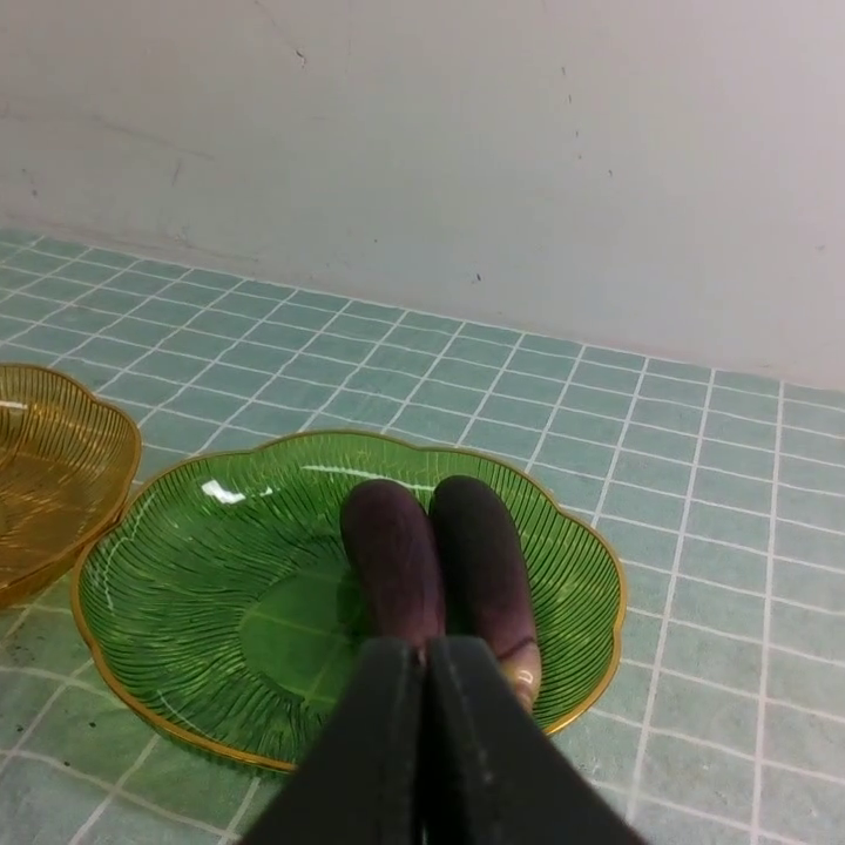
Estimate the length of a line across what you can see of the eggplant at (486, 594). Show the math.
Real span: about 3.5 cm
Edge pixels: (457, 601), (529, 585)
Span in the image = sqrt((529 - 457)^2 + (601 - 585)^2) = 74 px
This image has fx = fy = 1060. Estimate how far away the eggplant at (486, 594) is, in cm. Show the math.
Distance = focal length * real span / span in the image = 1060 * 3.5 / 74 = 50.1 cm
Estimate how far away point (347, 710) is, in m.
0.10
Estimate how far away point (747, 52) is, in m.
0.71
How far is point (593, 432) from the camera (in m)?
0.72
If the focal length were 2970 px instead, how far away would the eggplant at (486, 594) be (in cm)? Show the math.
Distance = focal length * real span / span in the image = 2970 * 3.5 / 74 = 140.5 cm
